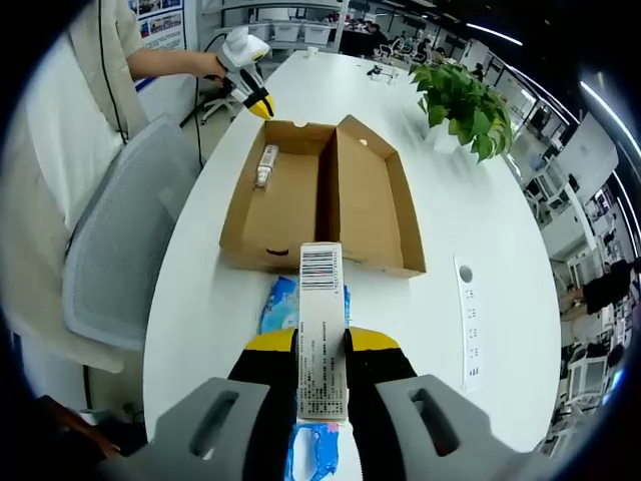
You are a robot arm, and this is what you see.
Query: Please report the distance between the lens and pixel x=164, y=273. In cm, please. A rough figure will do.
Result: 29 cm
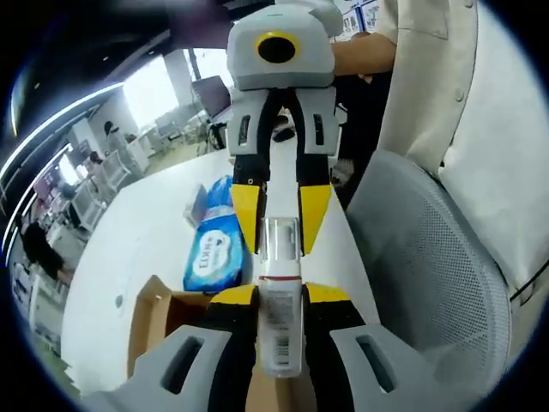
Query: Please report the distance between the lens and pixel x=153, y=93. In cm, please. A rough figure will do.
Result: 333 cm
